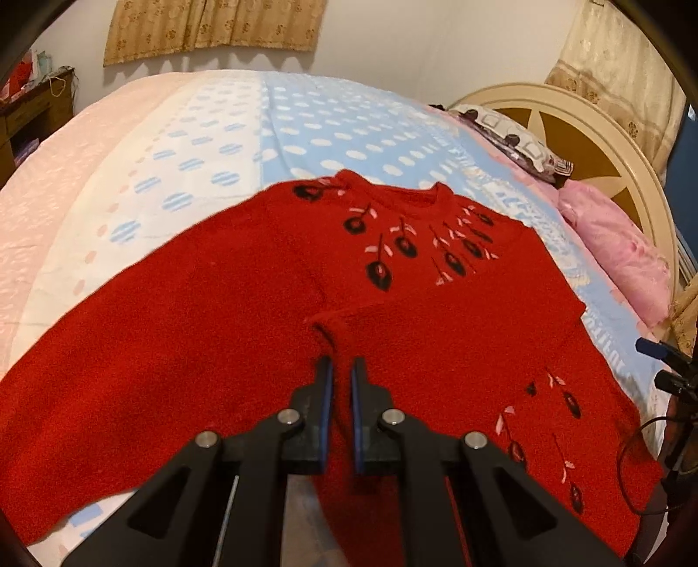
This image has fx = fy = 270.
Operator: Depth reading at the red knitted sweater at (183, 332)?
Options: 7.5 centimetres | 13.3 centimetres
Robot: 13.3 centimetres
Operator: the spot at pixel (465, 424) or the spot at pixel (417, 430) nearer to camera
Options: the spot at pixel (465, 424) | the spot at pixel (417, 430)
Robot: the spot at pixel (417, 430)
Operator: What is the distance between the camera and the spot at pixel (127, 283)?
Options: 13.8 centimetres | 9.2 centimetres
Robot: 13.8 centimetres
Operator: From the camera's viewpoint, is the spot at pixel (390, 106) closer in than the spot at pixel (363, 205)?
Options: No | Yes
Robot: No
